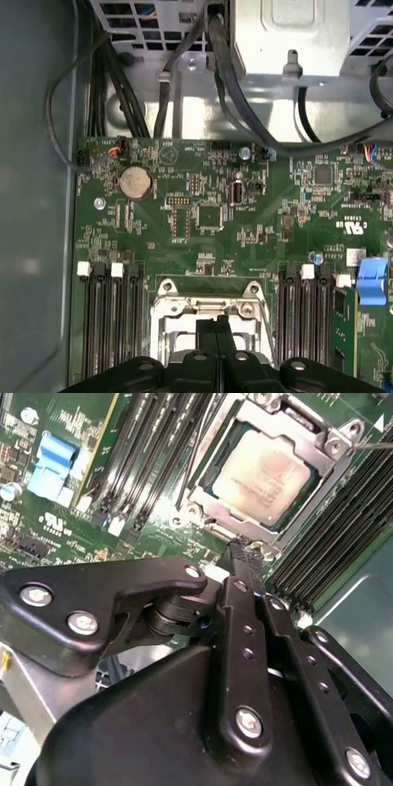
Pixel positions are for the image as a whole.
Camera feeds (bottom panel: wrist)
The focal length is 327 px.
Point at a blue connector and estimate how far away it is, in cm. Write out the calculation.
Pixel: (53, 461)
Endpoints: (40, 496), (62, 440)
Apparent size = √((62 − 40)² + (496 − 440)²) = 60 px
Physical size ≈ 3.3 cm
Depth = focal length × physical size / apparent size = 327 × 3.3 / 60 = 18.0 cm
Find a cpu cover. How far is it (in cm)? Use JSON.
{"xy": [304, 429], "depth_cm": 16.4}
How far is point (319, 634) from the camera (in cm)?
12.1
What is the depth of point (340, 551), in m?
0.206
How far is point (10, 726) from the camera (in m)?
0.212
